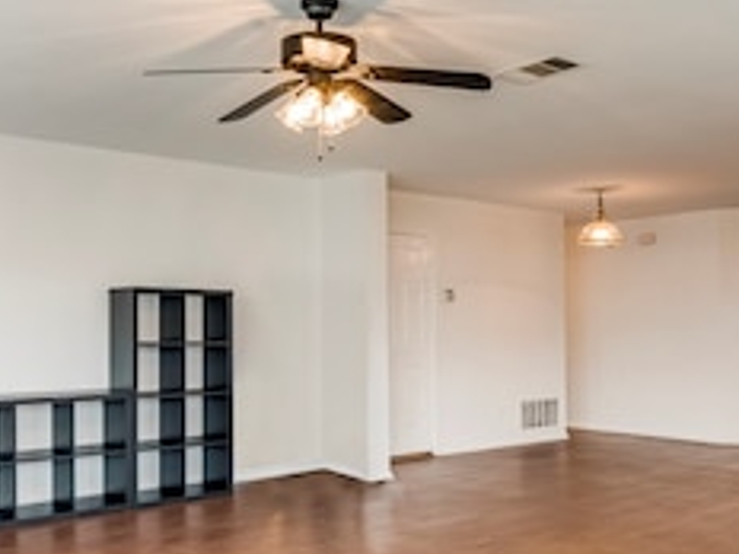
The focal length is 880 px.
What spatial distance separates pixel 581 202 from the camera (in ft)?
29.7

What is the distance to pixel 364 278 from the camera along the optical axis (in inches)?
287

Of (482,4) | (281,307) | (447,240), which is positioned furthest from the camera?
(447,240)

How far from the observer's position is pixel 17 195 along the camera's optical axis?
20.0 ft

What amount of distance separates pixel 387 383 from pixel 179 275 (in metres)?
1.93

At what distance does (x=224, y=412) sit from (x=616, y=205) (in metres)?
4.89

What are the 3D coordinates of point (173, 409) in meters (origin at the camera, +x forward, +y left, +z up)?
(6.57, 1.49, -1.01)

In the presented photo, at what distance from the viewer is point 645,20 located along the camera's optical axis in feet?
12.5

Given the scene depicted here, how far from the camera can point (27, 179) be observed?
6128mm

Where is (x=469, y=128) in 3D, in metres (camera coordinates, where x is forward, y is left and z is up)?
(5.82, -0.65, 0.95)

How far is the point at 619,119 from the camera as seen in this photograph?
219 inches

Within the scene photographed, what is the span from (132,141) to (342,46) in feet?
10.6

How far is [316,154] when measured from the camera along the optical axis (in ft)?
21.9

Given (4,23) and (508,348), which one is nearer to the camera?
(4,23)

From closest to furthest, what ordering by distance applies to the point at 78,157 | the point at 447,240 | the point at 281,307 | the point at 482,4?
the point at 482,4 < the point at 78,157 < the point at 281,307 < the point at 447,240

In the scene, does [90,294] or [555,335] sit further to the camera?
[555,335]

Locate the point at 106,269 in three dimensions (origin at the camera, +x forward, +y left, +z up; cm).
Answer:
(650, 196, 5)

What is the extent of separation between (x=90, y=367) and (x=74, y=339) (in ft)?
0.80

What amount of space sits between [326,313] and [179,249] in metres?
1.48

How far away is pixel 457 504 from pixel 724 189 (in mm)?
4079

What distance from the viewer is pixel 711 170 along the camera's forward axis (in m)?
7.26

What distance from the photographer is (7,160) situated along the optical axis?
605 cm

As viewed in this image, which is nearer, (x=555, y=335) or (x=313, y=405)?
(x=313, y=405)
